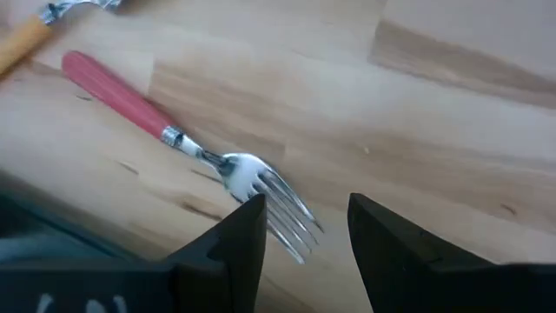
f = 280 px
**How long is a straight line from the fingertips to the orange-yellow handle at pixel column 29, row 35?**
214mm

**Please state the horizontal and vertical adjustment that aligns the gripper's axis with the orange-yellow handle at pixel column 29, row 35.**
left: 175mm / up: 67mm

